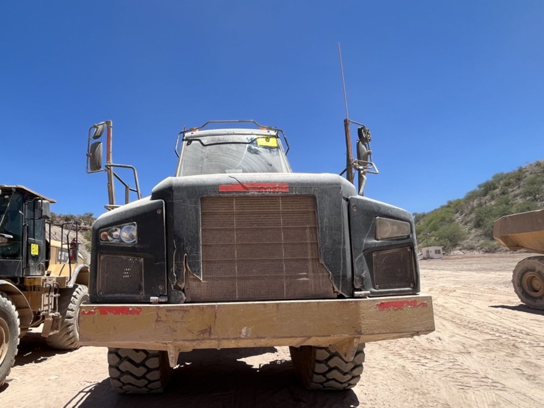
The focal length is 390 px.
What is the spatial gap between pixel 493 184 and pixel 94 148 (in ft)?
152

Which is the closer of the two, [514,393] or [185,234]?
[185,234]

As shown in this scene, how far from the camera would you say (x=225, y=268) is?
8.01ft

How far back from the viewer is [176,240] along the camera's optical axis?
2.41 meters

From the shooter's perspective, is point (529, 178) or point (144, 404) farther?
point (529, 178)

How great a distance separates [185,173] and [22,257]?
342 cm

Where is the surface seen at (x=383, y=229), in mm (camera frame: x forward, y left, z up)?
(2748, -735, -182)

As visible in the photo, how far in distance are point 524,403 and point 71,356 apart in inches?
243

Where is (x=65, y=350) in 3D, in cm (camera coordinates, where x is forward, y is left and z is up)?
(637, 372, -265)

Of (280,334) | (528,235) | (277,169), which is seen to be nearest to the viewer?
(280,334)

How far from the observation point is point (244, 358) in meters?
5.46

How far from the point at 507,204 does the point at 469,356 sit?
35.9m

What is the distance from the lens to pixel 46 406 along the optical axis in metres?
3.68

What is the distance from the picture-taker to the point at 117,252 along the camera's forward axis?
2360 mm

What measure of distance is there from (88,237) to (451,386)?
25.8m

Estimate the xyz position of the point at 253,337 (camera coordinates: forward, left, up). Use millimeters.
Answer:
(2145, 110, -759)

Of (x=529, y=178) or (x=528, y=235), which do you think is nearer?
(x=528, y=235)

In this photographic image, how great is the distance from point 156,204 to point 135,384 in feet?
7.42

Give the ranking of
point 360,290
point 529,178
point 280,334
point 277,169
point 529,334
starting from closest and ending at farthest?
point 280,334, point 360,290, point 277,169, point 529,334, point 529,178

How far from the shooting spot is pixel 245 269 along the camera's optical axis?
2465mm

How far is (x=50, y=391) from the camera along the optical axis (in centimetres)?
416

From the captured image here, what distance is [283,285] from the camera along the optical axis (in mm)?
2474

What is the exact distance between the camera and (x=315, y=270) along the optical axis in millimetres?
2539
